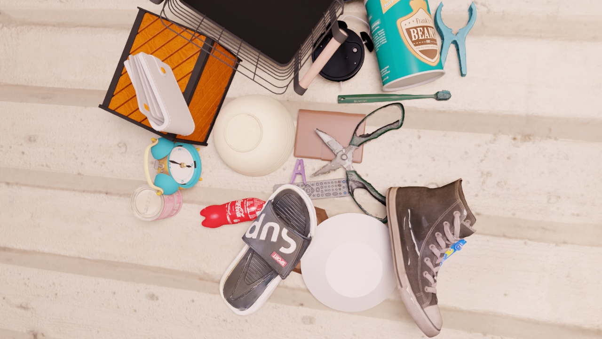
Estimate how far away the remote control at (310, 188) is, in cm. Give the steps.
Opposite edges: (273, 191), (347, 186)
Physical size across the line of sight ≈ 13.1 cm
Apparent size = sqrt((347 - 273)^2 + (191 - 186)^2) = 74 px
Focal length ≈ 430 px
Depth = focal length * physical size / apparent size = 430 * 13.1 / 74 = 76.1 cm
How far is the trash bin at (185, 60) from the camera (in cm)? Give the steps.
Opposite edges: (120, 57), (224, 100)
Physical size across the line of sight ≈ 19.4 cm
Apparent size = sqrt((224 - 120)^2 + (100 - 57)^2) = 113 px
Depth = focal length * physical size / apparent size = 430 * 19.4 / 113 = 73.8 cm
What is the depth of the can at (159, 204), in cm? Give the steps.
Opposite edges: (130, 203), (182, 203)
Physical size across the line of sight ≈ 9.4 cm
Apparent size = 182 - 130 = 52 px
Depth = focal length * physical size / apparent size = 430 * 9.4 / 52 = 77.7 cm
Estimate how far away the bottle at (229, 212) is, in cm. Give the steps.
Opposite edges: (200, 214), (265, 201)
Physical size across the line of sight ≈ 11.9 cm
Apparent size = sqrt((265 - 200)^2 + (214 - 201)^2) = 66 px
Depth = focal length * physical size / apparent size = 430 * 11.9 / 66 = 77.5 cm
